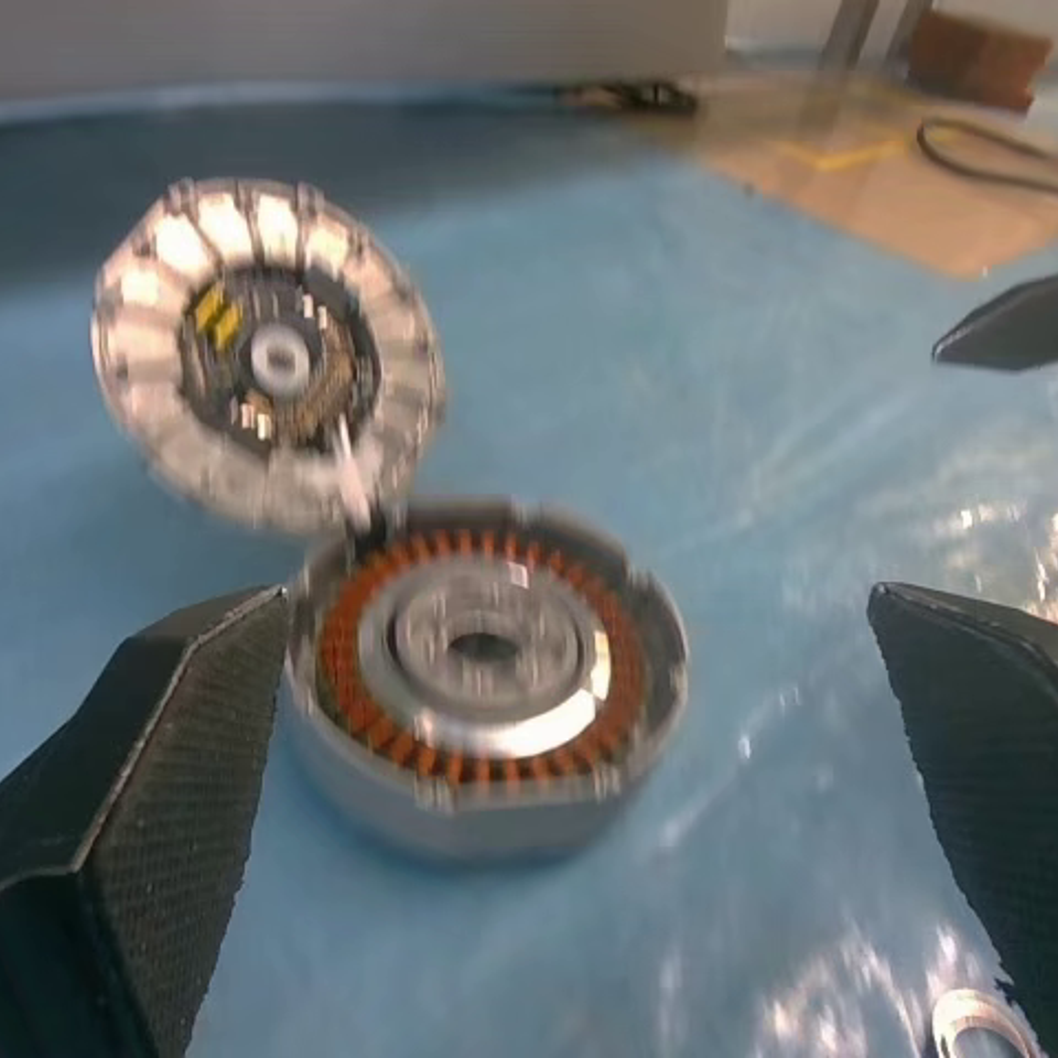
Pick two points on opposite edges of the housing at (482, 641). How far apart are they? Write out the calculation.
True size ≈ 8.6 cm
Edges: (482, 503), (482, 860)
Apparent size = 860 − 503 = 357 px
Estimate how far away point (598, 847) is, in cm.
19.4
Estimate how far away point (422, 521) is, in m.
0.216
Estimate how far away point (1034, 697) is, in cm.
7.4
